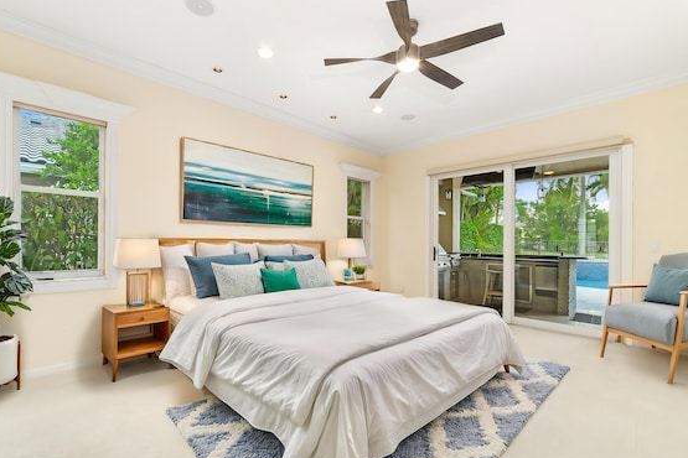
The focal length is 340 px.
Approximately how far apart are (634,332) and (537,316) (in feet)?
5.03

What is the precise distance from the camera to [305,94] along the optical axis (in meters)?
3.90

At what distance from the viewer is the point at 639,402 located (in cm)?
244

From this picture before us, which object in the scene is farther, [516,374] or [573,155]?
[573,155]

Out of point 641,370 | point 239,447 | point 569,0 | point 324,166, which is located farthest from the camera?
point 324,166

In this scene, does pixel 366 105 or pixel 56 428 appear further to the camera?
pixel 366 105

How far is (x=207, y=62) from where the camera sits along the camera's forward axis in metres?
3.21

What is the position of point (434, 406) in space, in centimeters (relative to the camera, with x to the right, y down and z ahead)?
(52, 104, 194)

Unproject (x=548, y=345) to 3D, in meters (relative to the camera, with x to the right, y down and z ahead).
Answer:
(2.22, 1.28, 3.73)

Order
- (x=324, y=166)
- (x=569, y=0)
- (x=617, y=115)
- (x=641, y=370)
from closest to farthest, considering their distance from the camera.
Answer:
(x=569, y=0) < (x=641, y=370) < (x=617, y=115) < (x=324, y=166)

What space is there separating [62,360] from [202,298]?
1236mm

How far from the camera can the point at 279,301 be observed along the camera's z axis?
2700 mm

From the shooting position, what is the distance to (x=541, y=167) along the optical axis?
4.59 meters

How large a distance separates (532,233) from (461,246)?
3.26 feet

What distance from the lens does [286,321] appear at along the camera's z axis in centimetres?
224

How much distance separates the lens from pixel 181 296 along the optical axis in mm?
3148

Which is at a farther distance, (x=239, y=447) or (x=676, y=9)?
(x=676, y=9)

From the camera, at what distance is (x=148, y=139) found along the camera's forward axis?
3.31 metres

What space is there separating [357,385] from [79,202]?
3037 millimetres

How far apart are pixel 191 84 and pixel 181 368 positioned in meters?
2.83

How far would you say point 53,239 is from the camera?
2857 millimetres

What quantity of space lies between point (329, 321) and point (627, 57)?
3.56 m

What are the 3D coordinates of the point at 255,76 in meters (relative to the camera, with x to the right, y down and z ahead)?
(-0.90, -1.55, 3.47)
